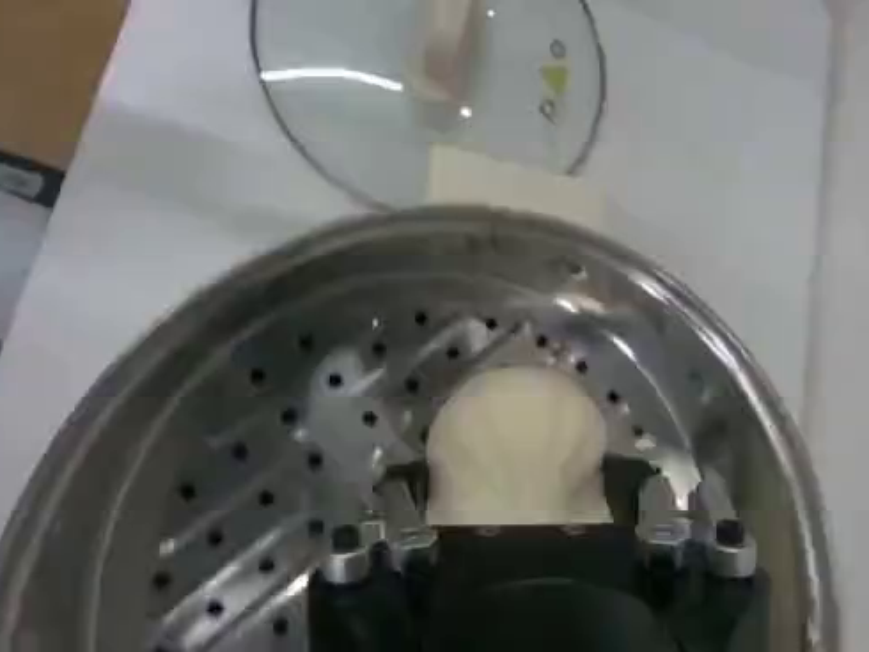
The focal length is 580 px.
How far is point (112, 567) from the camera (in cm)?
21.8
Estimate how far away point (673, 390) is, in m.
0.271
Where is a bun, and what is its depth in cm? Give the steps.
Location: (508, 449)
Endpoints: (426, 445), (605, 445)
Size in pixels = 605 − 426 = 179 px
Real size ≈ 6.1 cm
Distance = focal length × real size / size in pixels = 580 × 6.1 / 179 = 19.8 cm
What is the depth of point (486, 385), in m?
0.196
